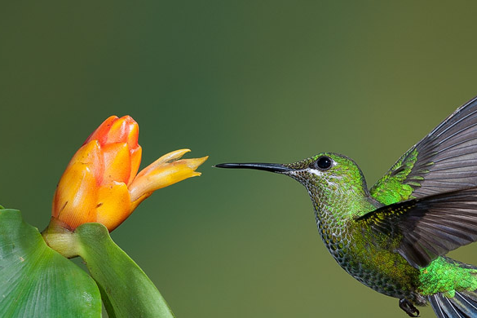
Input: what is distance of the hummingbird near 435,227 to the camera
(Unit: mm) Number only.
Output: 293
Input: For this image, determine the depth of the orange flower near 114,176. (Unit: mm) Number only.
Output: 288
Input: Estimate depth: pixel 42,275. (Unit: mm) Number only.
Output: 267
Input: Can you tell how far pixel 19,229 is from the camera? (Unit: mm) Number only.
Output: 270
Input: Along the viewing direction, how far away is pixel 17,241? (Unit: mm) Number only.
Output: 267
Input: Give me the range from the camera to pixel 47,294. (Unit: mm) Number only.
Output: 262
